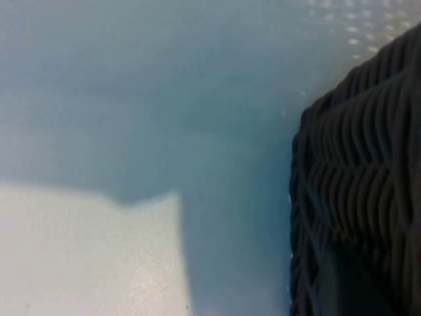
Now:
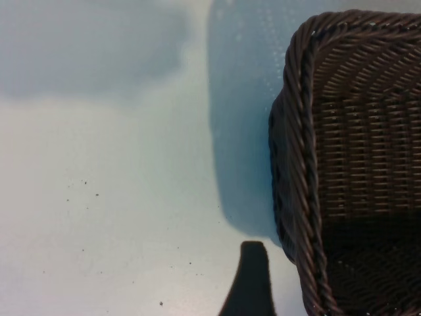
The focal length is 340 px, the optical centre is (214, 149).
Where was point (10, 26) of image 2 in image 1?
out of view
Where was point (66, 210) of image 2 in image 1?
out of view
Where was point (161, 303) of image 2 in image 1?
out of view
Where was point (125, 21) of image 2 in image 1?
out of view
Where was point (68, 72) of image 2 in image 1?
out of view
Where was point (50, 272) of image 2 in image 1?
out of view
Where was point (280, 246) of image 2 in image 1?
out of view
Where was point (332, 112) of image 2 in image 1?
out of view
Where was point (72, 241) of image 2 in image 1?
out of view
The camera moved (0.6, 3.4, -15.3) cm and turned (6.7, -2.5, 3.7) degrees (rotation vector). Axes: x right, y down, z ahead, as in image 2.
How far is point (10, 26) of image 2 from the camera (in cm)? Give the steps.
In image 1: out of view, so can't triangulate
Estimated depth ≈ 23.6 cm
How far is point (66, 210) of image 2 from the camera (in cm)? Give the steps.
In image 1: out of view, so can't triangulate
Estimated depth ≈ 24.2 cm
